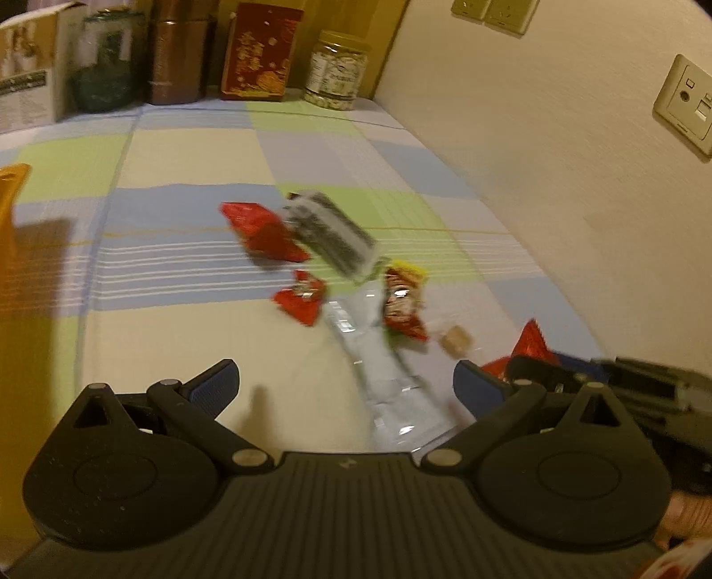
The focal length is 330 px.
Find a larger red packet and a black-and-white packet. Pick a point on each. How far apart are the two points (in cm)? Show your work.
Larger red packet: at (261, 232), depth ≈ 22.0 cm
Black-and-white packet: at (332, 232), depth ≈ 25.0 cm
Gap across the image ≈ 4.7 cm
Depth gap = 25.0 − 22.0 = 3.0 cm
Straight-line distance = √(gap across the image² + depth gap²) = √(4.7² + 3.0²) = 5.6 cm
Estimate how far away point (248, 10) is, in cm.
34.9
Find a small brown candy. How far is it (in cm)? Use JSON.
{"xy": [457, 341], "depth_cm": 23.3}
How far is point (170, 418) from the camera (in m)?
0.071
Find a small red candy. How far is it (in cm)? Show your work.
Pixel: (301, 296)
Edge pixels: (290, 316), (314, 277)
Span in the image = √((314 − 290)² + (316 − 277)²) = 46 px
True span ≈ 3.1 cm
Distance = focal length × true span ÷ span in the image = 330 × 3.1 ÷ 46 = 22.2 cm
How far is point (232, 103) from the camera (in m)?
0.453
